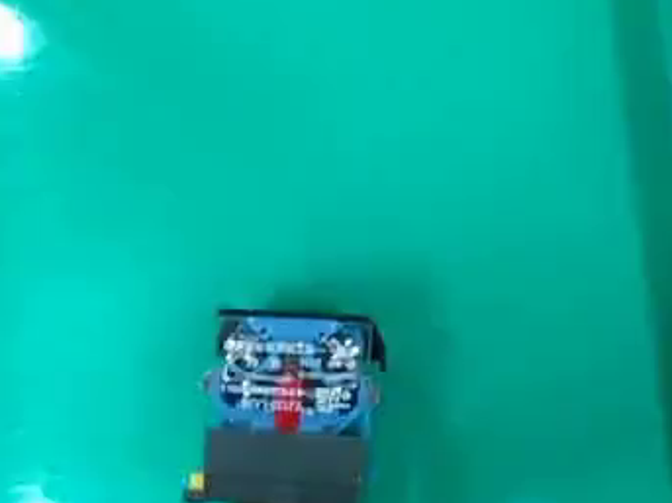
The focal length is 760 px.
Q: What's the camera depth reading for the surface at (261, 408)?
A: It's roughly 152 millimeters from the lens.
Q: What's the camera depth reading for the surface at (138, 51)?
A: It's roughly 196 millimeters from the lens.
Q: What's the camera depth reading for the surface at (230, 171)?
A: It's roughly 189 millimeters from the lens.
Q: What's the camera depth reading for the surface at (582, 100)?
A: It's roughly 183 millimeters from the lens.
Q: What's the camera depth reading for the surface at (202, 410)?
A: It's roughly 180 millimeters from the lens.
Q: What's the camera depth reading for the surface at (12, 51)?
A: It's roughly 199 millimeters from the lens.
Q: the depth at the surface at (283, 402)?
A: That's 152 millimeters.
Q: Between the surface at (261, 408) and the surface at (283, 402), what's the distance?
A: They're about 5 millimeters apart.
